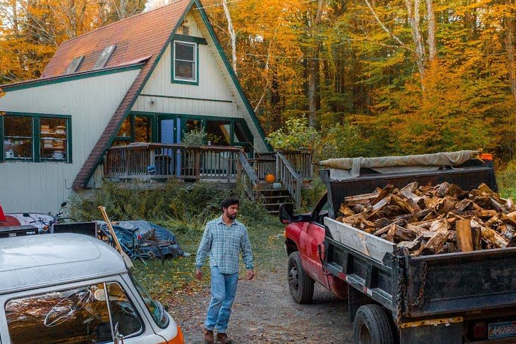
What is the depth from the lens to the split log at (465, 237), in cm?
524.6
